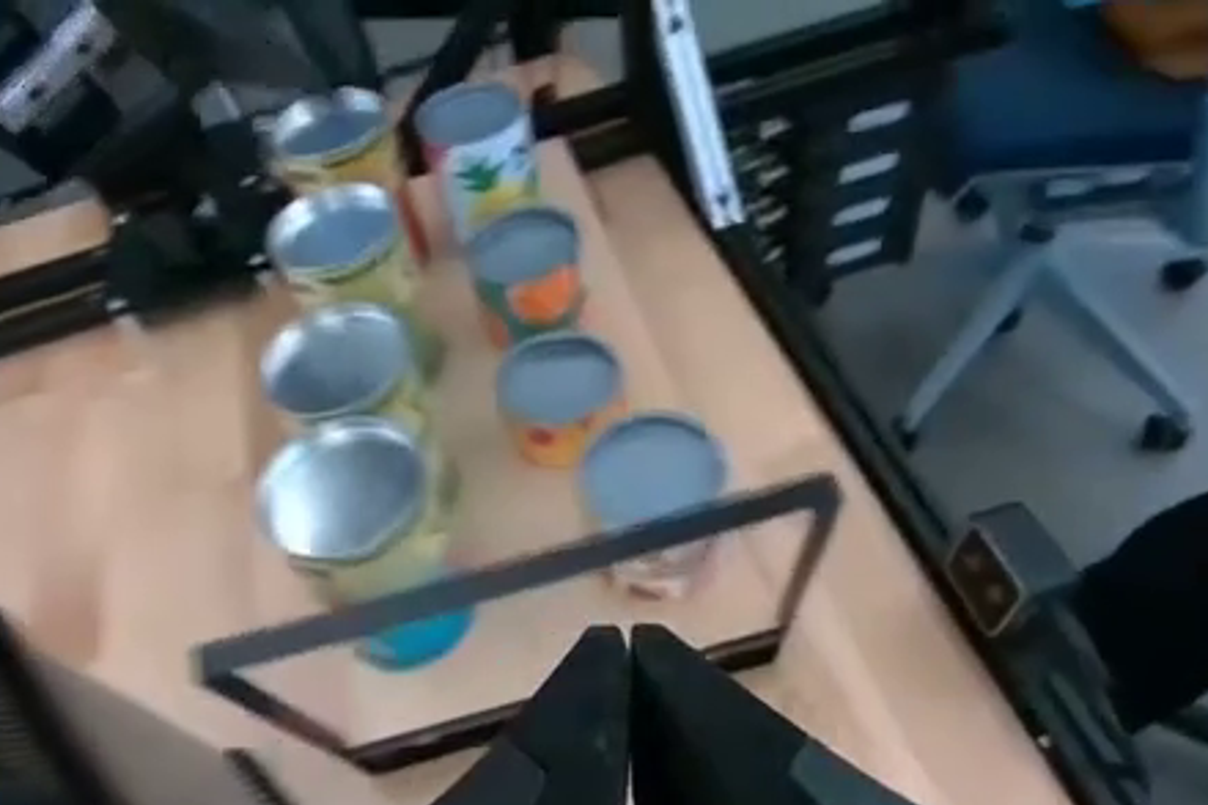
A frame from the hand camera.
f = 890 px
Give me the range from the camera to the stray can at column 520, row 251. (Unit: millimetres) Approximately 468 mm.
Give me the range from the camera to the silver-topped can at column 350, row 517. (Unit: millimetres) Approximately 336 mm.
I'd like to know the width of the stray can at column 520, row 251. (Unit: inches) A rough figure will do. It measures about 2 in.
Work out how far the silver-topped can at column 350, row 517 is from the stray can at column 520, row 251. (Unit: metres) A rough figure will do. Somewhere around 0.20 m.
